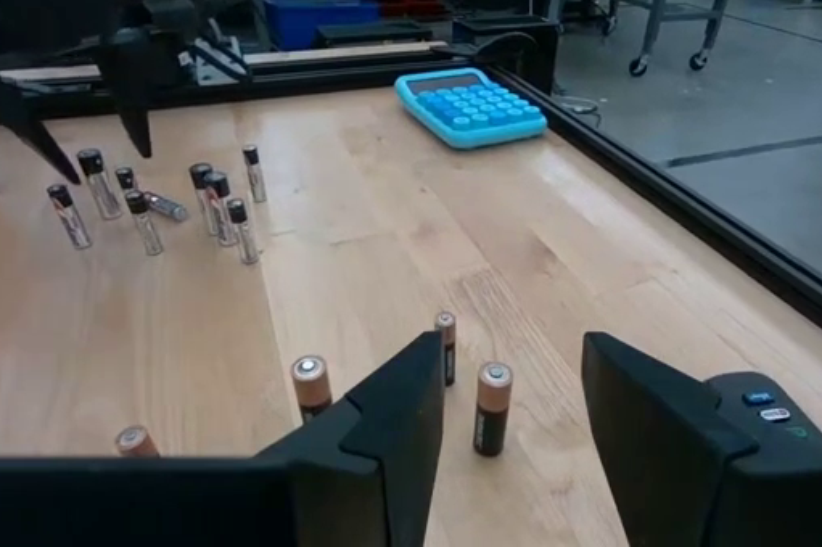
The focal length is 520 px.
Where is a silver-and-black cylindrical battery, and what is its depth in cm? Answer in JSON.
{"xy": [58, 193], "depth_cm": 32.1}
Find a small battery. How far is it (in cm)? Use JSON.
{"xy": [309, 370], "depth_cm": 20.5}
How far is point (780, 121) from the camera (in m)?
2.92
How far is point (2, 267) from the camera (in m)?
0.32
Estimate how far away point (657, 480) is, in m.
0.07
